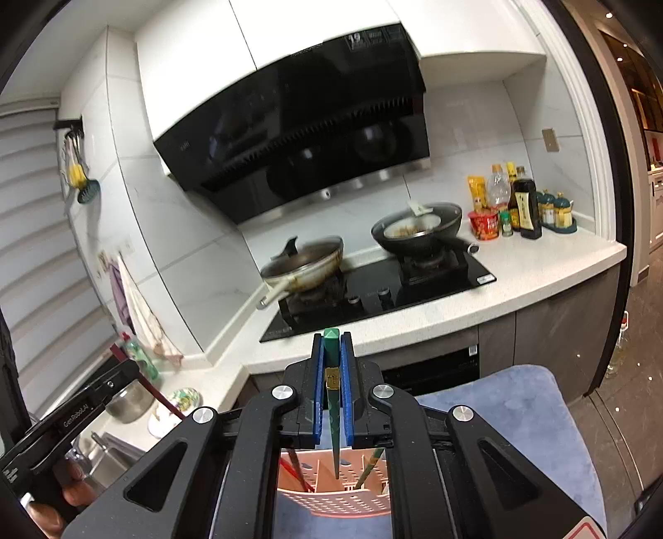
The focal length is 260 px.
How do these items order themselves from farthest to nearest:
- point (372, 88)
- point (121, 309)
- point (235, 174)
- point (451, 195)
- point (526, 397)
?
point (451, 195) → point (235, 174) → point (121, 309) → point (372, 88) → point (526, 397)

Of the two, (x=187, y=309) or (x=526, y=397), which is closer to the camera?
(x=526, y=397)

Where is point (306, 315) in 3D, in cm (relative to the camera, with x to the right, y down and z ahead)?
(-9.0, 12.6, 87.2)

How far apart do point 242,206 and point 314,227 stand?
335mm

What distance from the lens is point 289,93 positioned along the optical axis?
59.6 cm

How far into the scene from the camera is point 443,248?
85.2cm

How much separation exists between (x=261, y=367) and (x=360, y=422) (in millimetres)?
714

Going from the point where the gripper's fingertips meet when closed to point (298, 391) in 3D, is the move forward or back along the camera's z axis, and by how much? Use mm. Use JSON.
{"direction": "back", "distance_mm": 48}

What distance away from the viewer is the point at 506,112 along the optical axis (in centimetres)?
79.1

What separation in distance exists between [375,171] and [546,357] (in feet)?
3.052

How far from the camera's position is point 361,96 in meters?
0.609

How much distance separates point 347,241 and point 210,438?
111.7 centimetres

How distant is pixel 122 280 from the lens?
65.3cm

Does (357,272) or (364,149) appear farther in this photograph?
(357,272)

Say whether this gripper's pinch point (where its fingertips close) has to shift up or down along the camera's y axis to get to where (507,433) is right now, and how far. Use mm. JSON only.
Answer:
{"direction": "down", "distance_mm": 225}

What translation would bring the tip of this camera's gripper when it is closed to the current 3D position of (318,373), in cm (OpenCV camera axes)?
(-0.6, -0.1, -3.8)

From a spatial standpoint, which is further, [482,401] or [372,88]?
[372,88]

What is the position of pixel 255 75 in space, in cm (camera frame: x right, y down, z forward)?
(-22.4, -58.5, 54.3)

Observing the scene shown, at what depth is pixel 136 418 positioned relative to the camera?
0.567m

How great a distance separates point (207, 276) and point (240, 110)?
0.595 metres

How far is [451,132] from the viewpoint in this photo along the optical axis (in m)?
0.890

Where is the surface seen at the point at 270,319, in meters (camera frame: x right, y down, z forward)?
(-0.238, 0.155, 0.954)

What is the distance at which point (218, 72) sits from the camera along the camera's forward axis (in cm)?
55.7

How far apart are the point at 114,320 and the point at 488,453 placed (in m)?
1.231

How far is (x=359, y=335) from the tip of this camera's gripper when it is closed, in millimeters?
550

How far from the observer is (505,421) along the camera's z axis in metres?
0.322

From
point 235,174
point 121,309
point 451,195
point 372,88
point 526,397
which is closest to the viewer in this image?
point 526,397
